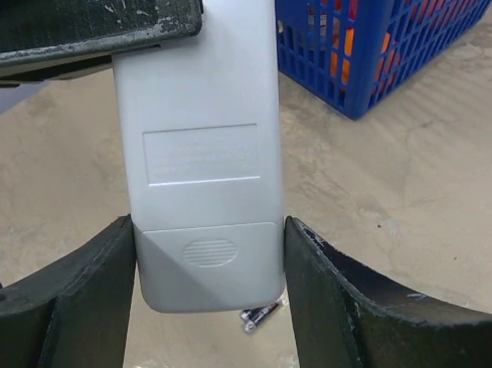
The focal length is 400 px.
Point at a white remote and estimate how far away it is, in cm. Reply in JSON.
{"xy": [199, 97], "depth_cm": 12.8}
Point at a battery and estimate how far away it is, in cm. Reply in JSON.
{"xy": [255, 321], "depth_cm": 35.0}
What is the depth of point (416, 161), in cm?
40.9
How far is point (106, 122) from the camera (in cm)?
52.8
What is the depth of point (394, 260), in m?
0.361
